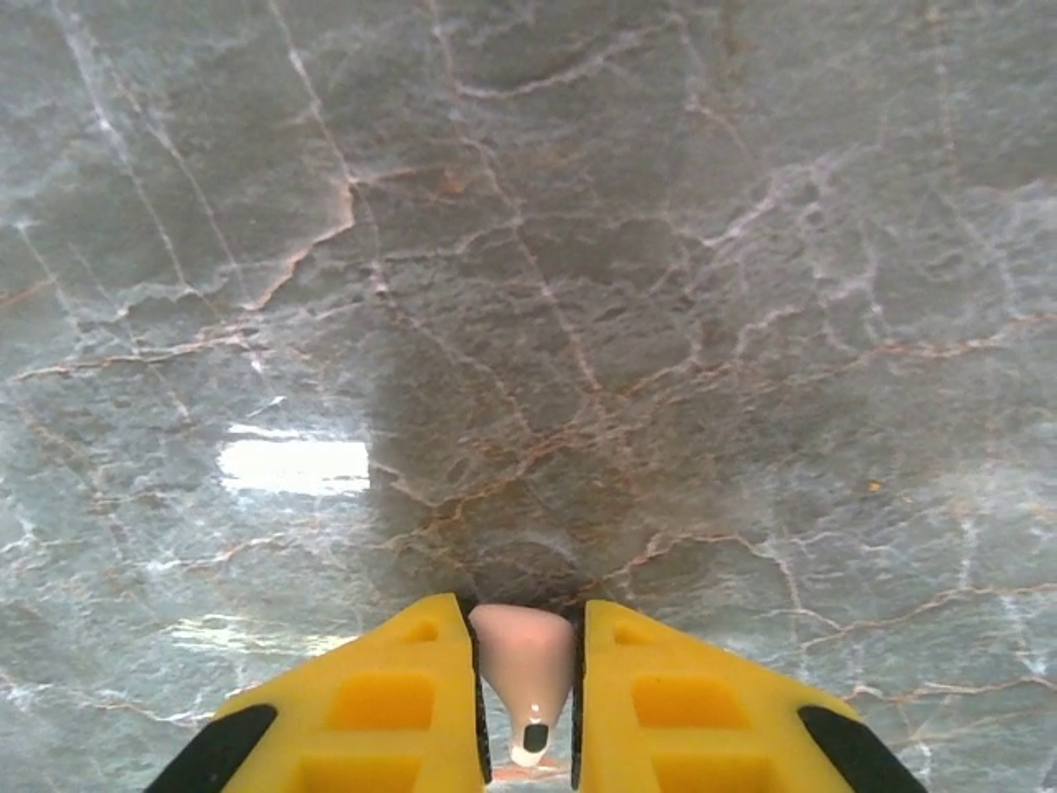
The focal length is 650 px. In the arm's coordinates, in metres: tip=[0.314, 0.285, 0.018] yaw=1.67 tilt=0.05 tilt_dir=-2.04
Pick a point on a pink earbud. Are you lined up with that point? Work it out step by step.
Pink earbud: pixel (526, 645)
Spot straight below the gripper: (537, 634)
Error right in the picture ≈ -0.001 m
Error up in the picture ≈ 0.002 m
Picture right, in the arm's axes = (cos(yaw), sin(yaw)) = (cos(1.67), sin(1.67)) = (-0.099, 0.995)
Picture up, in the arm's axes = (-sin(yaw), cos(yaw)) = (-0.995, -0.099)
Move = error right × picture right + error up × picture up = -0.001 × (-0.099, 0.995) + 0.002 × (-0.995, -0.099) = (-0.002, -0.001) m
New position = tip + move = (0.314, 0.285) + (-0.002, -0.001) = (0.312, 0.284) m
Distance to move = √((-0.002)² + (-0.001)²) = 0.002 m
Lined up (within 0.02 m)? 0.002 < 0.02, so yes
